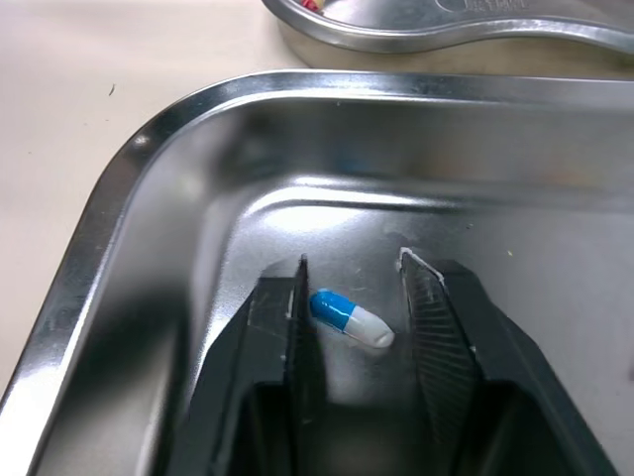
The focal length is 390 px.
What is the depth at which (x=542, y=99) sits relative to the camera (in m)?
0.101

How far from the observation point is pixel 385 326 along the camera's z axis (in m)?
0.098

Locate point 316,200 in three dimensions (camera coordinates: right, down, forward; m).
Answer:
(-0.001, -0.011, 0.115)

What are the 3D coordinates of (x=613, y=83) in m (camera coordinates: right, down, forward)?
(0.079, -0.041, 0.102)

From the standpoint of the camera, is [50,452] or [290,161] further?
[290,161]

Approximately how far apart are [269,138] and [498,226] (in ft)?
0.229

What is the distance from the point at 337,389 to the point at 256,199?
0.185 ft

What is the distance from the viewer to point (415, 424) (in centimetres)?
8.7

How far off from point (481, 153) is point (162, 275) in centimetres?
9.0

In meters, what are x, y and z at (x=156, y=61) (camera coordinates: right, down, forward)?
(-0.061, -0.066, 0.144)

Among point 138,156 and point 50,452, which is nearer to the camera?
point 50,452

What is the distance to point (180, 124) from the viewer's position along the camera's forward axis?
0.099 metres

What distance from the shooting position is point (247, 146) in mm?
108

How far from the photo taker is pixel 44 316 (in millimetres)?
76

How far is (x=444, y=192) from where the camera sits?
11.2 centimetres

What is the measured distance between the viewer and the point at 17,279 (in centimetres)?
10.3

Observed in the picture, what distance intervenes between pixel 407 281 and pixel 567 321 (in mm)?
42

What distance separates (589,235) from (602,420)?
1.93 inches

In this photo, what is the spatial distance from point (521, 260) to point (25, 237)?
14.0cm

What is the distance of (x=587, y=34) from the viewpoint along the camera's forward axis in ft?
0.380
